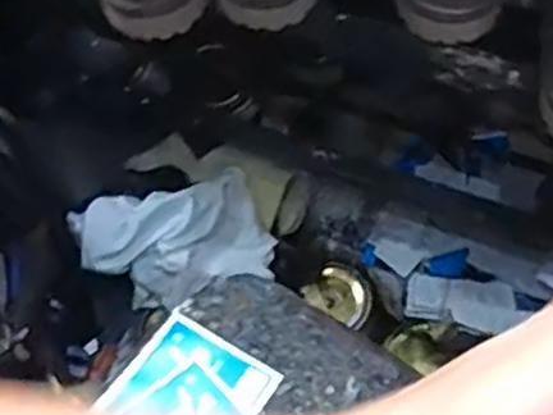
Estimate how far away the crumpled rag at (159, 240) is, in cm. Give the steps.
Edge pixels: (82, 266), (254, 212)
Actual span ≈ 20.6 cm
Apparent span = sqrt((254 - 82)^2 + (266 - 212)^2) = 180 px
Focal length ≈ 820 px
Distance = focal length * actual span / apparent span = 820 * 20.6 / 180 = 93.8 cm
